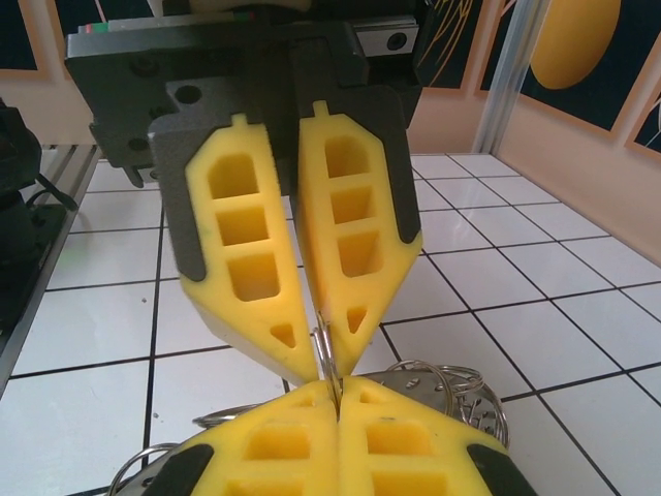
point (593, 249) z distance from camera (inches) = 21.2
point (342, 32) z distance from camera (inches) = 4.1
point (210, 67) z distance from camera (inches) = 4.0
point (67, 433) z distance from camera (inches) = 10.6
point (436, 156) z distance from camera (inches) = 30.3
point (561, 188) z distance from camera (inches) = 27.6
